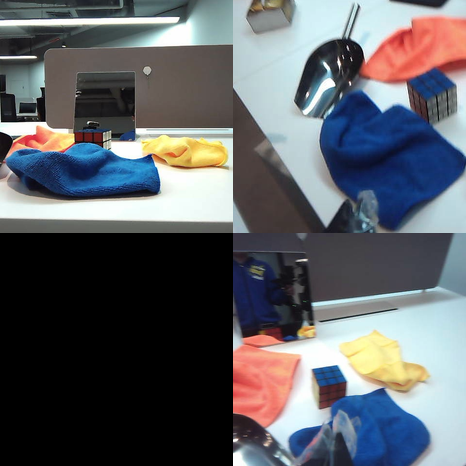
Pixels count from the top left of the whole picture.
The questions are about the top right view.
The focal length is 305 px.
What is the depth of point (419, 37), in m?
0.62
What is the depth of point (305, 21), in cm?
83.6
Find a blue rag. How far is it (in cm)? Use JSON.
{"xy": [386, 158], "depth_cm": 43.8}
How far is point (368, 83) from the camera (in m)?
0.60
